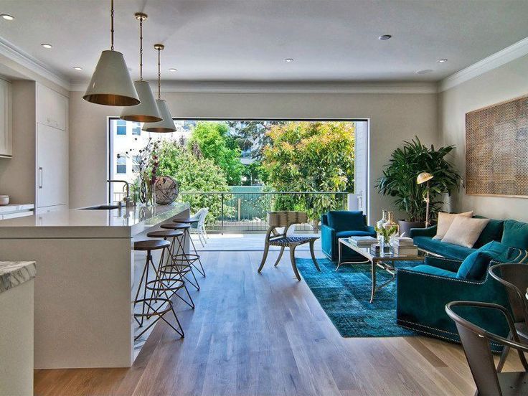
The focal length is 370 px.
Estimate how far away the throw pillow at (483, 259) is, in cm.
256.2
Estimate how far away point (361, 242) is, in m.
4.191
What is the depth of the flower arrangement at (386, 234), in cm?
402.7
